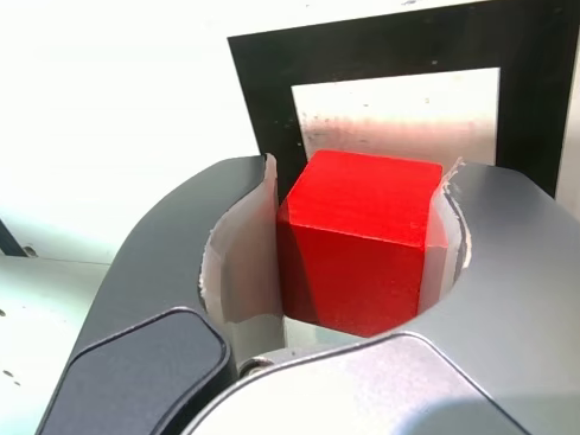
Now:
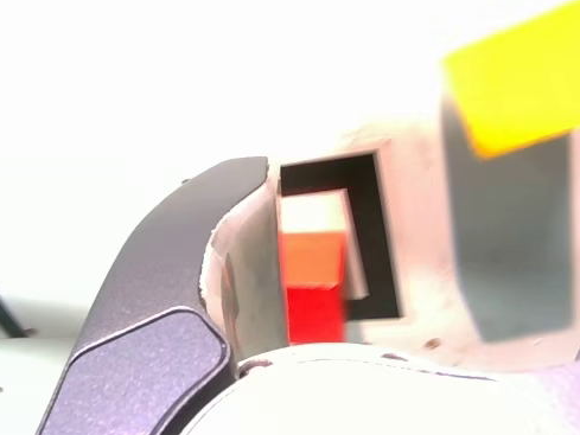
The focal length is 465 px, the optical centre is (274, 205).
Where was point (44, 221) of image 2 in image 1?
[33, 98]
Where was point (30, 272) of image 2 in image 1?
[21, 172]
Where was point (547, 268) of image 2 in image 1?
out of view
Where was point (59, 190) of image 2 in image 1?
[50, 49]
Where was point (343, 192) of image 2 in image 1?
[499, 68]
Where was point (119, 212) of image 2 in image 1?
[132, 89]
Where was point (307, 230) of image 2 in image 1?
[420, 134]
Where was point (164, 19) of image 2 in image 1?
out of view
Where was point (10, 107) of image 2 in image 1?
out of view
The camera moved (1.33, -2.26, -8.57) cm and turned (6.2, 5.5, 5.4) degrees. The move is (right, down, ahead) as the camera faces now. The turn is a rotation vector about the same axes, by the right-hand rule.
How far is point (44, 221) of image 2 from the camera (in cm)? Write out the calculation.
Same point in image 1: (33, 98)
Lens distortion: small
With the camera's turn undone = (33, 98) rotated by (-6.2, -5.5, -5.4) degrees = (-29, 171)
Disparity in x = -29 - 44 = -73 px
Pixels from centre = -29 - 274 = -303 px
Depth = (focal length * move right - pixels from centre * move ahead) / disparity = (465 * 1.33 - (-303) * (-8.57)) / (-73) = (618.45 - 2596.71) / (-73) = -1978.26 / (-73) = 27.1 cm
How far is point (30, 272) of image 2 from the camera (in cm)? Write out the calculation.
Same point in image 1: (21, 172)
Lens distortion: small
With the camera's turn undone = (21, 172) rotated by (-6.2, -5.5, -5.4) degrees = (-40, 249)
Disparity in x = -40 - 30 = -70 px
Pixels from centre = -40 - 274 = -314 px
Depth = (focal length * move right - pixels from centre * move ahead) / disparity = (465 * 1.33 - (-314) * (-8.57)) / (-70) = (618.45 - 2690.98) / (-70) = -2072.53 / (-70) = 29.6 cm
